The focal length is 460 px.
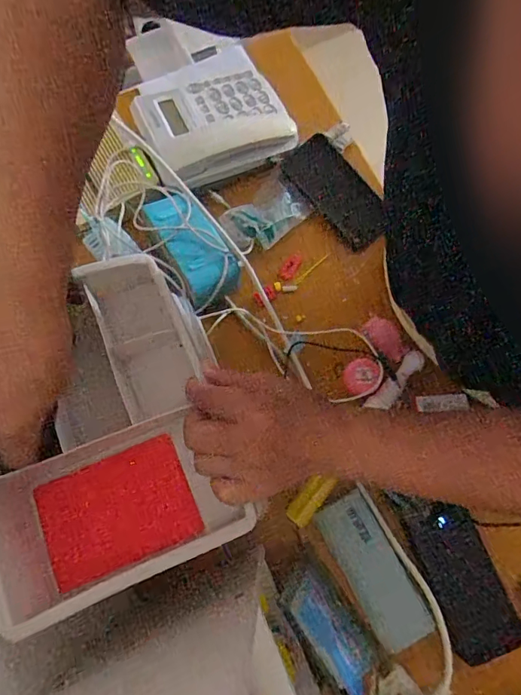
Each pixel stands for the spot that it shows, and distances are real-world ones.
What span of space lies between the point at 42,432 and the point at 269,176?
475 mm

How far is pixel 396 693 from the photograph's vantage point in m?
0.460

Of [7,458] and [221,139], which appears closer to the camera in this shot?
[7,458]

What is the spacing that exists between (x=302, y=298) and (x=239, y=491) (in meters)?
0.353

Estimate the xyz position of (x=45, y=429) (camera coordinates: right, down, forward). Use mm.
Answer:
(-150, 57, 320)

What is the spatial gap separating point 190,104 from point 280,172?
16.8 cm

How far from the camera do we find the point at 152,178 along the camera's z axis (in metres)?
0.635

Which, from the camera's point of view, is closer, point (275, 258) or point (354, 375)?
point (354, 375)

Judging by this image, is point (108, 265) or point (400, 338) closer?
point (108, 265)

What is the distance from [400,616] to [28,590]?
389mm

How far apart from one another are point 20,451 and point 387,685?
0.430 meters

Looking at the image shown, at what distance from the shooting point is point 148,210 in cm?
58.2

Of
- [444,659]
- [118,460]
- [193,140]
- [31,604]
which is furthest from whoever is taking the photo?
[193,140]

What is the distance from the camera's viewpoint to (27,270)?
0.292 m

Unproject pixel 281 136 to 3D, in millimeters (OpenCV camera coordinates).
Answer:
(29, -299, 648)

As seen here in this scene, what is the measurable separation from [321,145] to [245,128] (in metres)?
0.112

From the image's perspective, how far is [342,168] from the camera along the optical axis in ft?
2.146

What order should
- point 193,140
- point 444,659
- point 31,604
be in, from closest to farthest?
point 31,604 < point 444,659 < point 193,140

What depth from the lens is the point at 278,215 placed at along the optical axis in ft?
2.058

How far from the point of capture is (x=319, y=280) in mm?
626

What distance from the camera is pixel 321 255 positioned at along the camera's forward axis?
2.069 feet

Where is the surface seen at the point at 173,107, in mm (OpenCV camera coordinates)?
(-126, -347, 662)

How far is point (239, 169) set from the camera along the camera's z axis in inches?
25.14
